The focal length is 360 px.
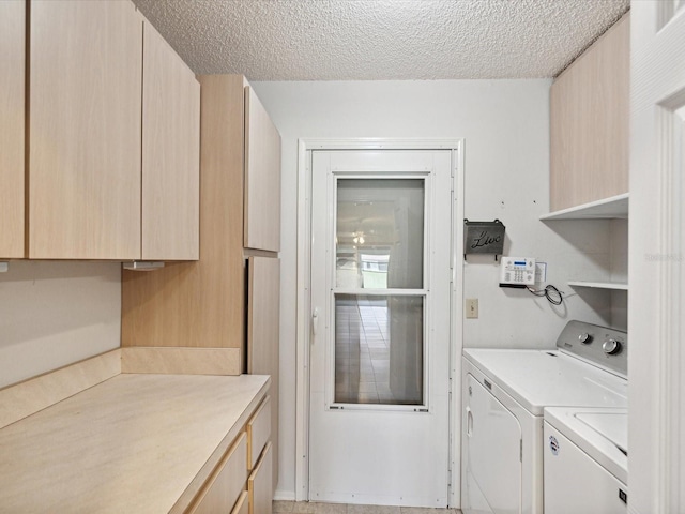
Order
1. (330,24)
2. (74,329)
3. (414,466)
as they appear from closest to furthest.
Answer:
(74,329) < (330,24) < (414,466)

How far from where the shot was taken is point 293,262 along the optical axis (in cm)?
217

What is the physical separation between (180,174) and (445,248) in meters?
1.48

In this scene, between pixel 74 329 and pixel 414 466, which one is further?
pixel 414 466

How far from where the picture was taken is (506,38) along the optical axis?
5.72 ft

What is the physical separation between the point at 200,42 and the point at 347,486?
2.55m

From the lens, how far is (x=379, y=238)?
2.20 meters

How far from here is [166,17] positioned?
1623 millimetres

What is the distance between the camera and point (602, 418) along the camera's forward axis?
1.15 metres

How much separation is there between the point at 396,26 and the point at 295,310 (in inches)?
61.4

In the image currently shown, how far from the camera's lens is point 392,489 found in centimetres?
209

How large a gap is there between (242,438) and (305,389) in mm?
925

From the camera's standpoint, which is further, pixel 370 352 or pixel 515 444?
pixel 370 352

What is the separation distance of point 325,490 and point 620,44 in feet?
8.79

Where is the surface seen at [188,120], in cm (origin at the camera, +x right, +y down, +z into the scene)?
(-62, -55, 145)

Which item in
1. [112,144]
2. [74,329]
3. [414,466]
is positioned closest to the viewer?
[112,144]

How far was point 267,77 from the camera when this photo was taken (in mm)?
2143

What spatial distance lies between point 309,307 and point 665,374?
5.75 ft

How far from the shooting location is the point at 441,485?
6.82ft

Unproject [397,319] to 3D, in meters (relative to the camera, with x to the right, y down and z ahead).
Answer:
(0.34, 0.38, 2.19)

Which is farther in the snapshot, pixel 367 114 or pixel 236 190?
pixel 367 114

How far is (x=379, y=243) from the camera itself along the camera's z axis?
2197mm

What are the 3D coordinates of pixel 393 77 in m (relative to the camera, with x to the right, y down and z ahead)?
(0.30, -1.05, 2.11)
